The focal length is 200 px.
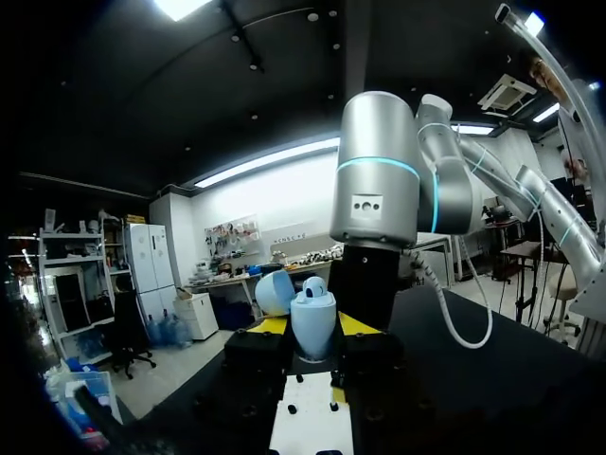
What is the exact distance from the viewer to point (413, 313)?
473 millimetres

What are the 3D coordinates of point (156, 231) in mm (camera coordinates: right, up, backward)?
(-2775, 119, -2648)

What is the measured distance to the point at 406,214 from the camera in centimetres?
17.2

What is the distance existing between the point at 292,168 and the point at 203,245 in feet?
7.474

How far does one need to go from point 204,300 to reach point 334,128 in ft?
10.888

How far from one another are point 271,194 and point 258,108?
1.530 meters

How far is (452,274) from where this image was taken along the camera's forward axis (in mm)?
2268

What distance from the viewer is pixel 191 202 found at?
11.890 feet

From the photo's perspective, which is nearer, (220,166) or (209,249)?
(220,166)

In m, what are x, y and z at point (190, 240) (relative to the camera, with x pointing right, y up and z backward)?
(-2.499, -0.033, -3.405)

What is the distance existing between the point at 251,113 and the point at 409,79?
8.821 feet

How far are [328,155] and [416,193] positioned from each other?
11.036ft

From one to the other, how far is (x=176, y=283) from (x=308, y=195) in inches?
111.85

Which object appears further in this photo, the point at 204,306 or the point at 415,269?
the point at 415,269

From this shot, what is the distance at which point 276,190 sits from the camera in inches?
131.85

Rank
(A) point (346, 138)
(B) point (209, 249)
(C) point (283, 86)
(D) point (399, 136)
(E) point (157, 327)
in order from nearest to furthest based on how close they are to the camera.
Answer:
1. (D) point (399, 136)
2. (A) point (346, 138)
3. (E) point (157, 327)
4. (C) point (283, 86)
5. (B) point (209, 249)

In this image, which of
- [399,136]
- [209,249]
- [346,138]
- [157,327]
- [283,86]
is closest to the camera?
[399,136]

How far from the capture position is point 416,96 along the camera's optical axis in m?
2.626

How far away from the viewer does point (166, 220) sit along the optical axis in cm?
296.3

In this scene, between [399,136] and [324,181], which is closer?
[399,136]

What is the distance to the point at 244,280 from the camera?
2.691 m

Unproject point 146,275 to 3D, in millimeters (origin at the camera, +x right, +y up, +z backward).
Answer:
(-2652, -571, -2228)

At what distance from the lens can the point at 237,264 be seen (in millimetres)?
3367
